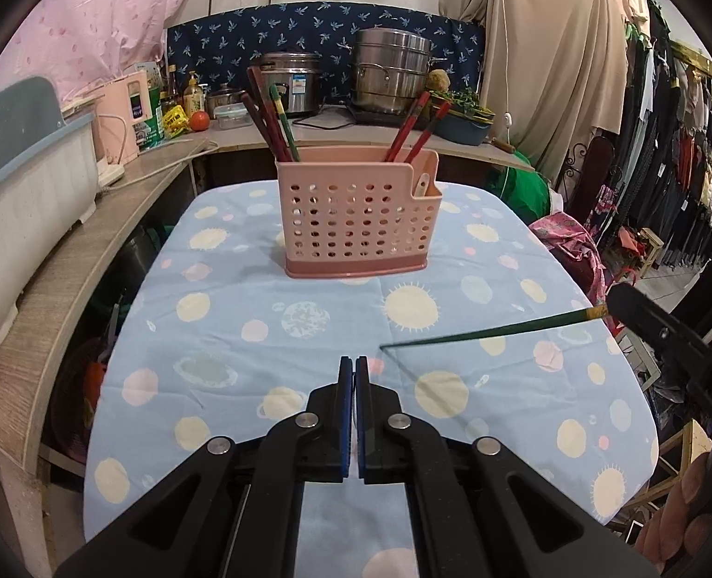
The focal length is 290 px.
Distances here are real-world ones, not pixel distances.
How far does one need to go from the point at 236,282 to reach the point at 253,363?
12.1 centimetres

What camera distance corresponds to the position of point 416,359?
0.28 m

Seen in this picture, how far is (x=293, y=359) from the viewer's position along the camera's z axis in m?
0.27

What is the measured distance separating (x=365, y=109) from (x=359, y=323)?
872 mm

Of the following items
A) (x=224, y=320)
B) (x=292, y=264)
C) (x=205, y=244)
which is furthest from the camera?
(x=205, y=244)

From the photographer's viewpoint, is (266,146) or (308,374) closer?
(308,374)

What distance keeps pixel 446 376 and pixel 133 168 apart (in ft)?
2.47

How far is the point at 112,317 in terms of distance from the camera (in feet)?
1.39

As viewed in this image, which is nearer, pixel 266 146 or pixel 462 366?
pixel 462 366

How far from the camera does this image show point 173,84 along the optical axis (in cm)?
73.7

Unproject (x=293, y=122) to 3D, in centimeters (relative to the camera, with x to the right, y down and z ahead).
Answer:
(-20.7, -55.4, 81.4)

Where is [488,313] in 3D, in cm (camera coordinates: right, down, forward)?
(16.3, 3.0, 32.4)

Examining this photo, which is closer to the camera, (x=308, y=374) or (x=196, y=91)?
(x=308, y=374)

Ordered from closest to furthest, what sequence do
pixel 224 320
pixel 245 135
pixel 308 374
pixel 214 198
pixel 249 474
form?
pixel 249 474 → pixel 308 374 → pixel 224 320 → pixel 214 198 → pixel 245 135

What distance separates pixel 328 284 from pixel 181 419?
22.5 cm

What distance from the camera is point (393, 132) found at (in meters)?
0.83

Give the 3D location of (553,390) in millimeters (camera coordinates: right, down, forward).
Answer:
(222, 113, 248)

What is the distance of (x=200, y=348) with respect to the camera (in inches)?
10.35

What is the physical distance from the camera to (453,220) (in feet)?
1.57

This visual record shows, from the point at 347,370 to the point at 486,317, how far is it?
0.27m

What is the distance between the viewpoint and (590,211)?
106.4cm

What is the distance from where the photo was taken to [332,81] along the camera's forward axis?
41.02 inches

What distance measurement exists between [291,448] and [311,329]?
232mm
